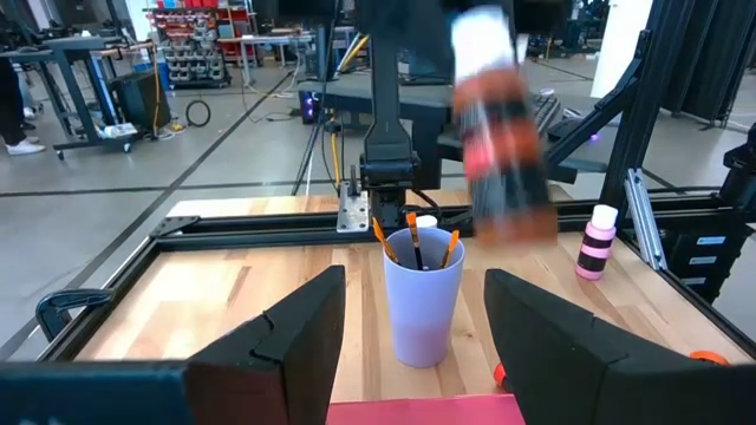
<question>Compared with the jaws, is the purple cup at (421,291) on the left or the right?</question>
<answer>right</answer>
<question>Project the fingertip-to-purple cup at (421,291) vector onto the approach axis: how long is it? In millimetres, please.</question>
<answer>203</answer>
